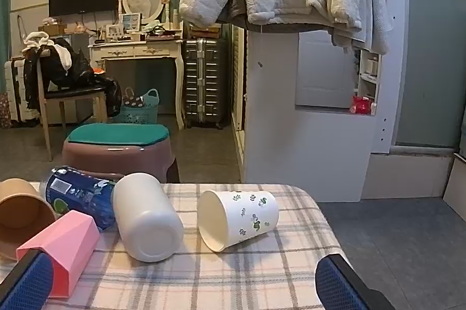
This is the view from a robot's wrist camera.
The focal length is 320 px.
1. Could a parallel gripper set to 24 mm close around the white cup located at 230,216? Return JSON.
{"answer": false}
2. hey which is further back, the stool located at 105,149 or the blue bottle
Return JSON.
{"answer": "stool"}
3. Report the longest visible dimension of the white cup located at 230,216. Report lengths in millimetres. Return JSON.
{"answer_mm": 96}
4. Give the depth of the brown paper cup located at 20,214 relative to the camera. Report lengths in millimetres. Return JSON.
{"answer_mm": 395}
